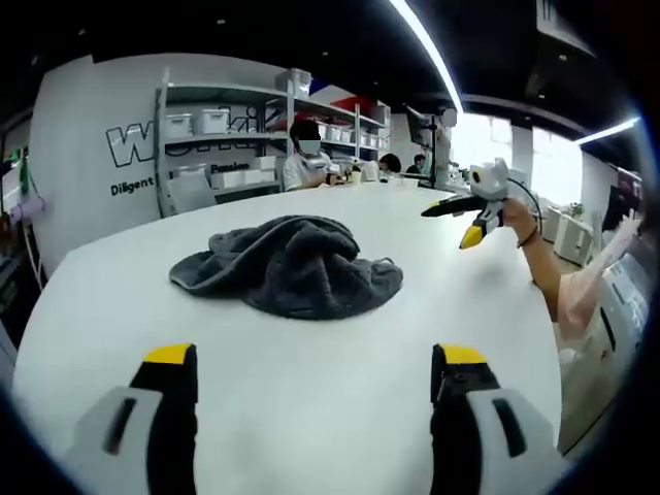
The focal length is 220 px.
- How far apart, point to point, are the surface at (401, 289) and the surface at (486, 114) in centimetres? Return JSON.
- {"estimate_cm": 617.3}
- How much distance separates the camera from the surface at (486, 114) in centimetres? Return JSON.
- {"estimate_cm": 359.4}
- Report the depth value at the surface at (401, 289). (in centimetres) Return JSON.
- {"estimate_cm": 31.6}
